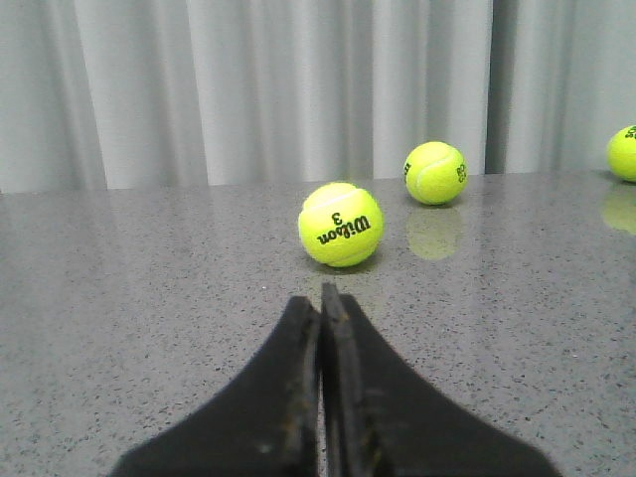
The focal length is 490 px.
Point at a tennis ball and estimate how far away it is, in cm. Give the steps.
Location: (341, 223)
Edges: (298, 224), (383, 224)
Apparent size = 383 - 298 = 85 px
True size ≈ 6.6 cm
Depth = focal length · true size / apparent size = 490 · 6.6 / 85 = 38.0 cm
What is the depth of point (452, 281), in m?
0.362
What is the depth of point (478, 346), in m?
0.283
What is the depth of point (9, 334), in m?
0.330
